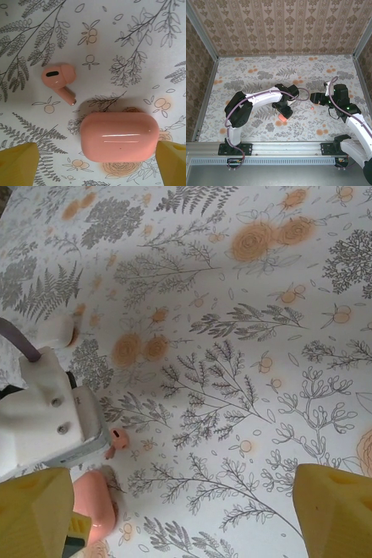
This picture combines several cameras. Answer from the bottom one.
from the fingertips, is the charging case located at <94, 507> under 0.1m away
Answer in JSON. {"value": false}
